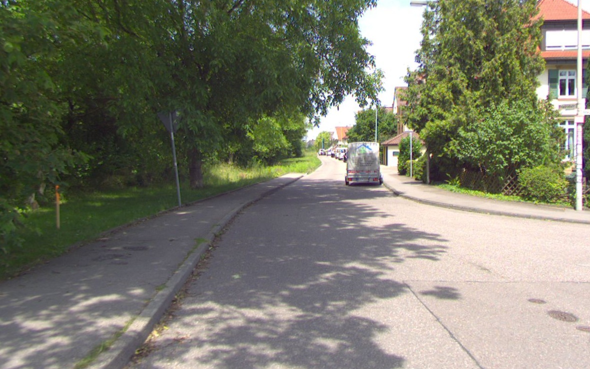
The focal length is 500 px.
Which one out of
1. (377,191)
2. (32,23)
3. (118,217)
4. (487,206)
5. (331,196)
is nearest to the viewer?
(32,23)

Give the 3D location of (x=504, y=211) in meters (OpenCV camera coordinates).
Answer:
(5.92, 0.73, 14.15)

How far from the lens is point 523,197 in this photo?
1577 cm

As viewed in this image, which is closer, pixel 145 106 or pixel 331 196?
pixel 145 106

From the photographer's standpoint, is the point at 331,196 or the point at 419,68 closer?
the point at 331,196

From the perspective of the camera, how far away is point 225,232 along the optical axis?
9.97 m

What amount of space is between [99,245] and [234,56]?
10127 mm

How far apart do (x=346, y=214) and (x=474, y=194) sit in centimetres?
605

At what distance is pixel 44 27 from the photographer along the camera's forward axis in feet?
15.7

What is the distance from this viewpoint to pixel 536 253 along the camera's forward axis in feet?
27.8

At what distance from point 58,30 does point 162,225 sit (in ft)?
18.6

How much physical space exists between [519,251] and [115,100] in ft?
33.5

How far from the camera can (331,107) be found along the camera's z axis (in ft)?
49.9

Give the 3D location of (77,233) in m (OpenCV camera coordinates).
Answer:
(-3.72, 0.81, 8.51)

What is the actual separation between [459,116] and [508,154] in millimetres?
3223

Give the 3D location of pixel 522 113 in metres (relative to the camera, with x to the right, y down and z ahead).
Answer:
(7.26, -2.17, 15.86)

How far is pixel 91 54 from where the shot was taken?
13.9 meters

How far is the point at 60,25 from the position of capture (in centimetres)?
493

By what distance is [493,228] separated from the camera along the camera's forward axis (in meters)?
11.3

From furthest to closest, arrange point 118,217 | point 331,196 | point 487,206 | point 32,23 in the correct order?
point 331,196
point 487,206
point 118,217
point 32,23

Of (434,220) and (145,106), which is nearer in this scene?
(434,220)

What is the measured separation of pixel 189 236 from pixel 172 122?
18.6 feet

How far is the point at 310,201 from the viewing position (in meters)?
16.8
